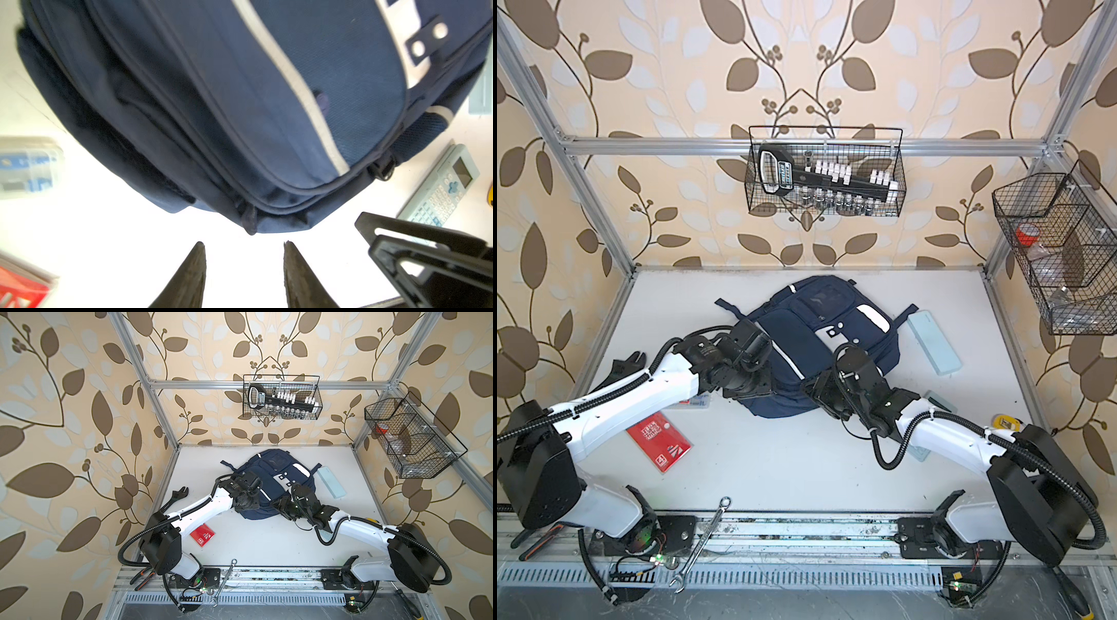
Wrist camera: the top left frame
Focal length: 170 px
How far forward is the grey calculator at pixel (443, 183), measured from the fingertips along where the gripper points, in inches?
Around 6.7 in
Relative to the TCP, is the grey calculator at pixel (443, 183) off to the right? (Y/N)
Y
